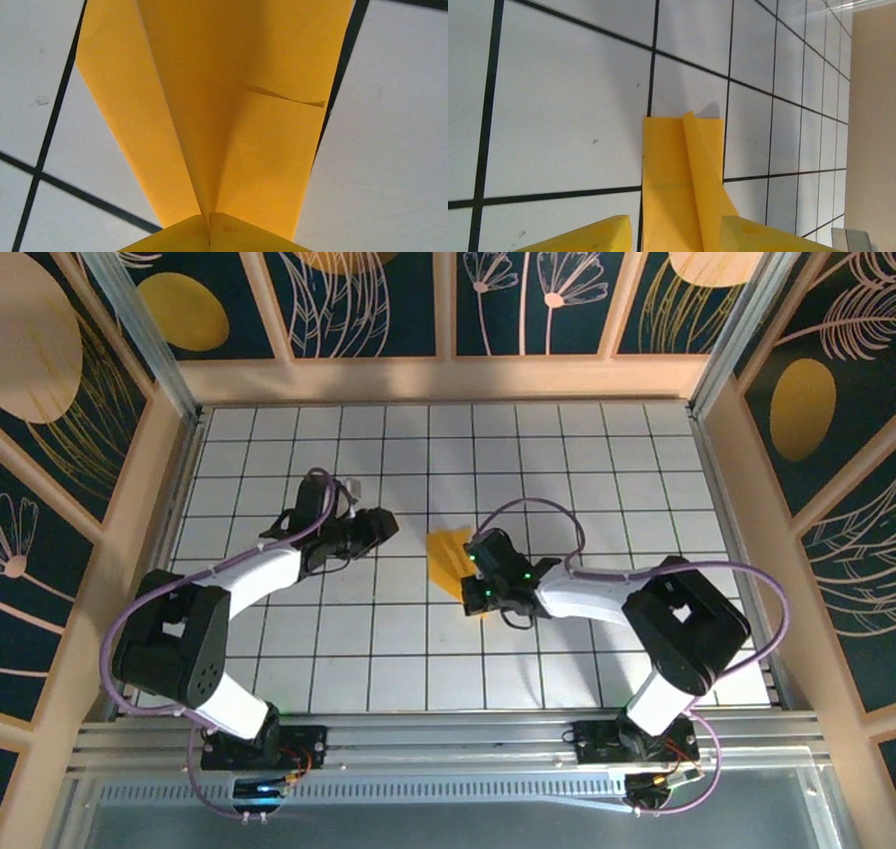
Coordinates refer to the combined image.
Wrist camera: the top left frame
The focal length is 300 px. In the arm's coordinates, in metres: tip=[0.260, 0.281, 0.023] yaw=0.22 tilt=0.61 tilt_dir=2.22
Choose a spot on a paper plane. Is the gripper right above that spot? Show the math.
Paper plane: pixel (218, 69)
Where the gripper would land: (217, 222)
Gap right in the image ≈ 0.002 m
Gap up in the image ≈ 0.052 m
Image right, in the arm's axes = (cos(yaw), sin(yaw)) = (cos(0.22), sin(0.22)) = (0.976, 0.218)
Image up, in the arm's axes = (-sin(yaw), cos(yaw)) = (-0.218, 0.976)
Move = gap right × image right + gap up × image up = 0.002 × (0.976, 0.218) + 0.052 × (-0.218, 0.976) = (-0.009, 0.051) m
Goal = tip + move = (0.260, 0.281) + (-0.009, 0.051) = (0.251, 0.332) m
Length of the move = √((-0.009)² + 0.051²) = 0.052 m
Lined up (within 0.02 m)? 0.052 ≥ 0.02, so no
